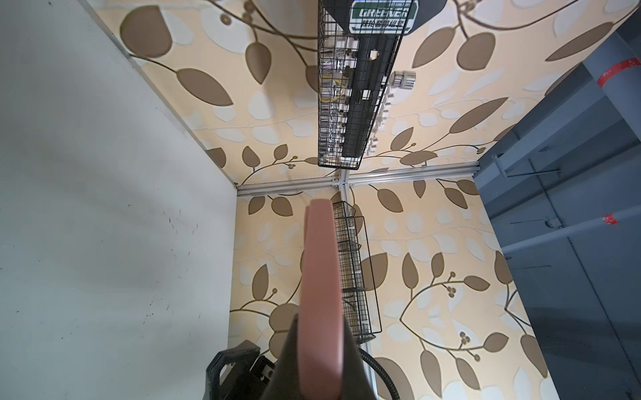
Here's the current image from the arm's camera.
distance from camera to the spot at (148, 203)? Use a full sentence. Looking through the camera, the spot at (148, 203) is about 39.8cm away.
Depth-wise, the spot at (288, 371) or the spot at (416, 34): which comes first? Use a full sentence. Of the spot at (288, 371) and the spot at (416, 34), nearest the camera position is the spot at (288, 371).
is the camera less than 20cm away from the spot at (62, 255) No.
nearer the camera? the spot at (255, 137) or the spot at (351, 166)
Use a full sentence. Of the spot at (255, 137) and the spot at (351, 166), the shallower in depth is the spot at (351, 166).
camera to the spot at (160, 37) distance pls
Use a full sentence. In camera coordinates, the spot at (160, 37) has a depth of 39.1cm.
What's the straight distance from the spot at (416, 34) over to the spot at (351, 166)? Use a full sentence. A straight line from the spot at (416, 34) to the spot at (351, 166) would be 26.2cm long.
